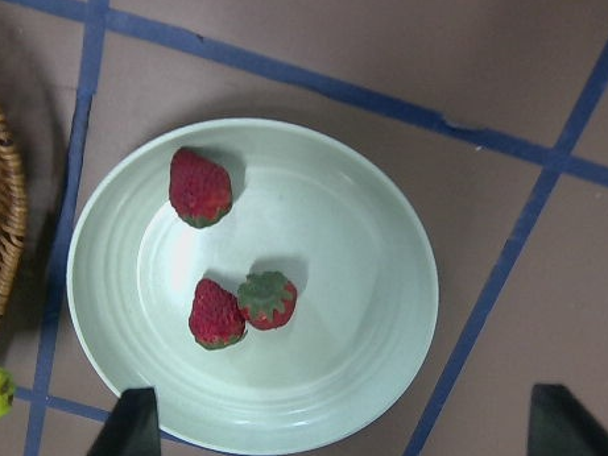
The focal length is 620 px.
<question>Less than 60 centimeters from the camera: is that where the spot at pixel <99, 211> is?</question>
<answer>Yes.</answer>
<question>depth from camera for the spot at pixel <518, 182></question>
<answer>32.1 centimeters.</answer>
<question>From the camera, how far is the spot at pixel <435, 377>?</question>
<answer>37.0 centimeters.</answer>
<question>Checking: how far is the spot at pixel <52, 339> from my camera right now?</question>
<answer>37.1 centimeters.</answer>
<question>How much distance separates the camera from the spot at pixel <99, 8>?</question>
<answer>29.7 centimeters.</answer>
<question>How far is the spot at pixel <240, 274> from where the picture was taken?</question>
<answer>34.2 centimeters.</answer>
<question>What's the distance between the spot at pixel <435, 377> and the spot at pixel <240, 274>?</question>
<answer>13.5 centimeters.</answer>
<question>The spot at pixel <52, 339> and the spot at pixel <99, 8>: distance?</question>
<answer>19.6 centimeters.</answer>
